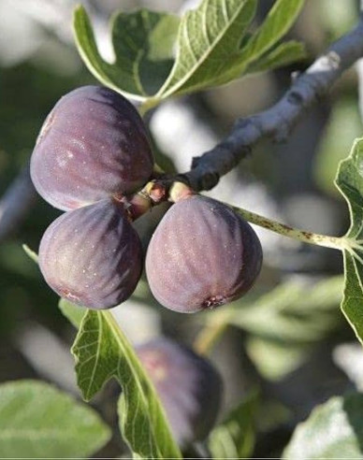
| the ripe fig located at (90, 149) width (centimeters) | 4.9 |
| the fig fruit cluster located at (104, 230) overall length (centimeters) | 9.4 |
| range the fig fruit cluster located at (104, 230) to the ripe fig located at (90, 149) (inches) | 1.3 |
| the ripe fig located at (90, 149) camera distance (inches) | 24.5 |
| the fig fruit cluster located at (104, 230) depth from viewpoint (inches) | 24.0 |
